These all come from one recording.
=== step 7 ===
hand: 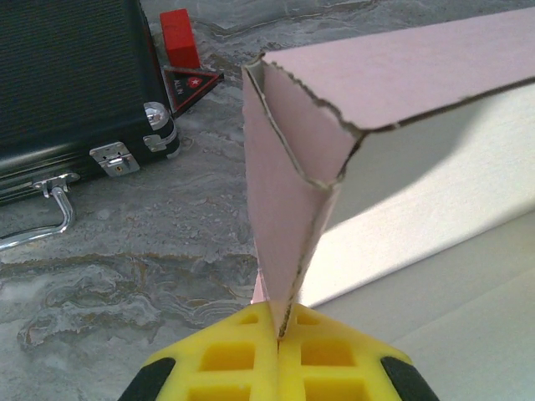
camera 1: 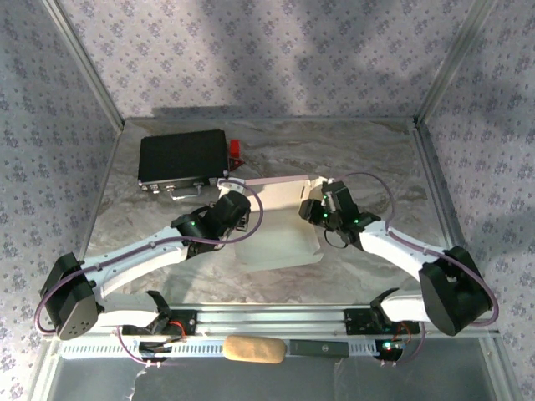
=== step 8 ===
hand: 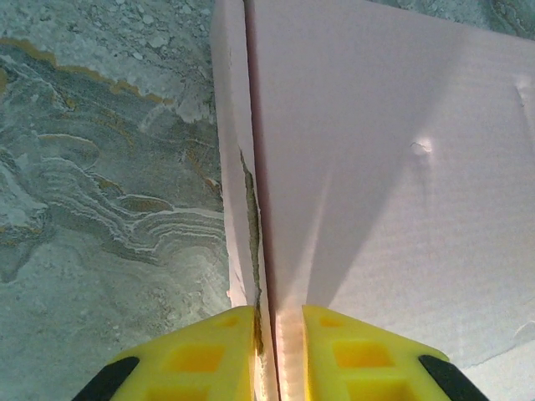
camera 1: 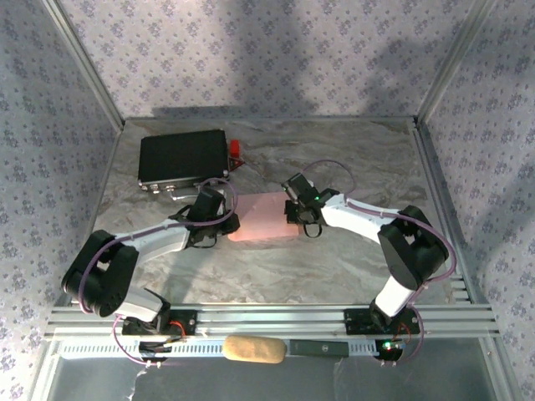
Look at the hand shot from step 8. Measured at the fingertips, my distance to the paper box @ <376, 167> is 63 millimetres.
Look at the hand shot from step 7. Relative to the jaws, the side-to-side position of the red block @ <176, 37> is 102 millimetres left.
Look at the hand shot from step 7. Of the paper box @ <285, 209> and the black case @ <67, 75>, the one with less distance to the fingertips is the paper box.
